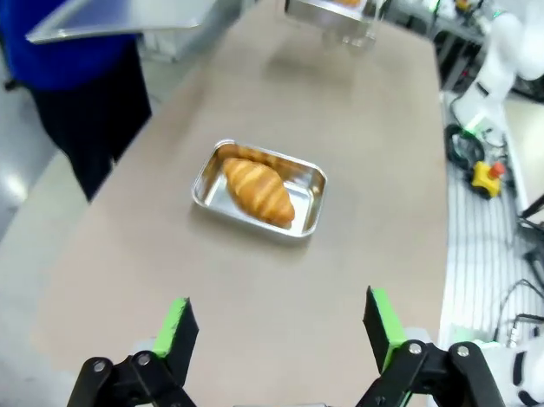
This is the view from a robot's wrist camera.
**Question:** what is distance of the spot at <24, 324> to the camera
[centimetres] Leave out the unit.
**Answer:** 110.1

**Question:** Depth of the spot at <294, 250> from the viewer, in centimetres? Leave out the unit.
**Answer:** 46.9

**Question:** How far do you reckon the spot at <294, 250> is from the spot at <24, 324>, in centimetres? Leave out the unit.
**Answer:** 147.6

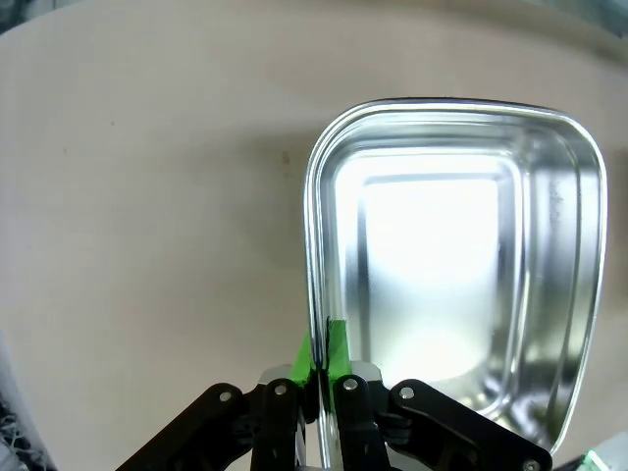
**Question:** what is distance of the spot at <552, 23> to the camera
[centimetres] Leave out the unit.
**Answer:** 26.4

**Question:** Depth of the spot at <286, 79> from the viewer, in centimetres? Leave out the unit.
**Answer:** 25.4

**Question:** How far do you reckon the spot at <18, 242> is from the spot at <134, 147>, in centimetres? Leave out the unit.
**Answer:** 15.4

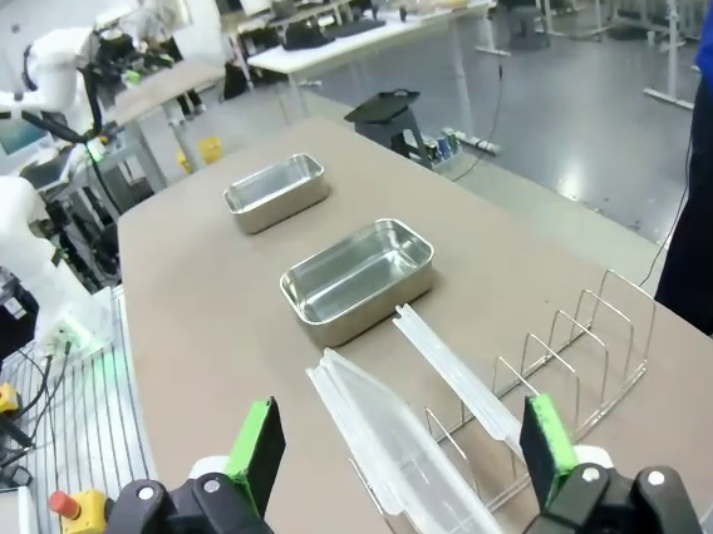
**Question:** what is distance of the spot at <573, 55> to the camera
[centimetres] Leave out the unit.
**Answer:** 353.3

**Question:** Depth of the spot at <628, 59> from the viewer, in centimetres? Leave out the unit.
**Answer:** 324.2

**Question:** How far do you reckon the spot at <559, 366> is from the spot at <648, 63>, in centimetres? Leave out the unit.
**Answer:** 399.1

